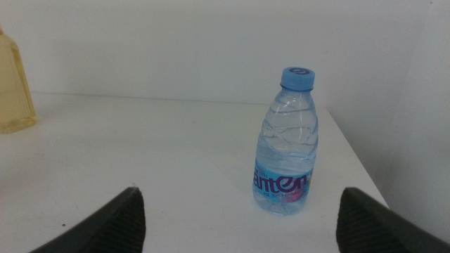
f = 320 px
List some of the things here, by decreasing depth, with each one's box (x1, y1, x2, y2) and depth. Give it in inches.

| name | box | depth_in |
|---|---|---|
| yellow bottle | [0, 25, 36, 133] | 19.4 |
| clear plastic water bottle | [253, 67, 318, 215] | 12.9 |

